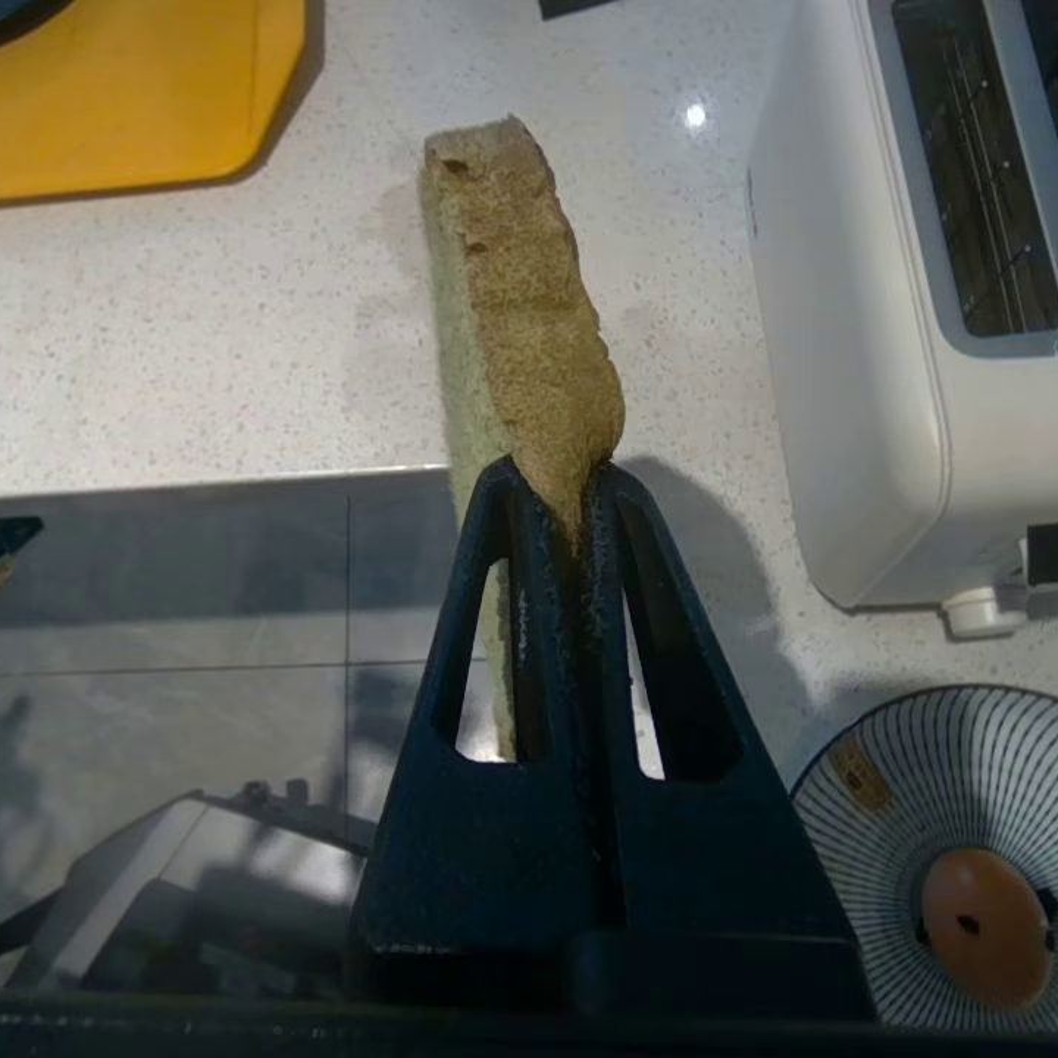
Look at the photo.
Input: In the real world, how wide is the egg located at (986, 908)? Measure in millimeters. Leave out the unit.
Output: 44
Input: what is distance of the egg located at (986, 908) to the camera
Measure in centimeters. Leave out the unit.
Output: 35.2
